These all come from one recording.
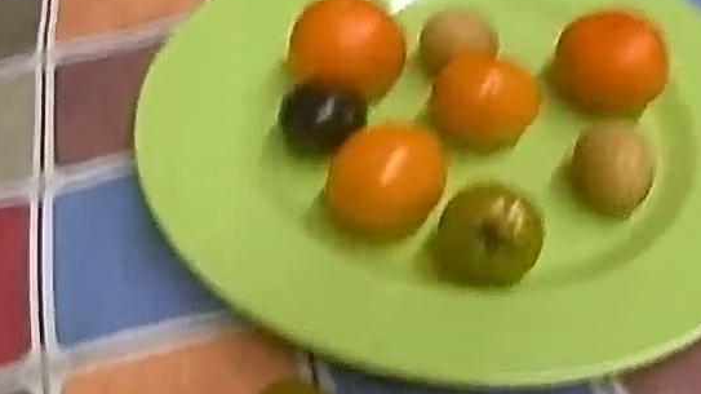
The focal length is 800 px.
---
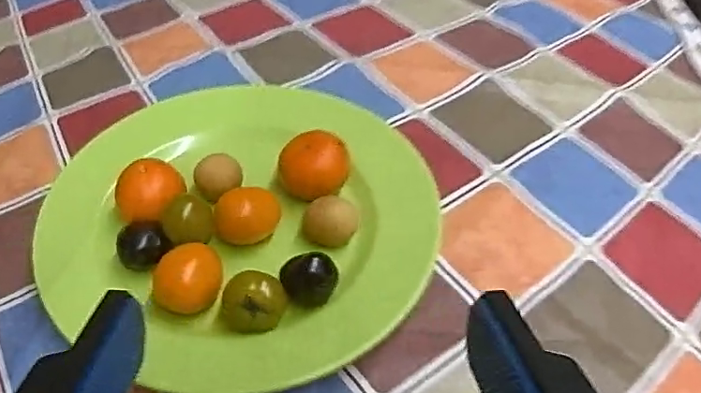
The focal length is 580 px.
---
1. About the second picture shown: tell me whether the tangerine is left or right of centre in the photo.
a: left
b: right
a
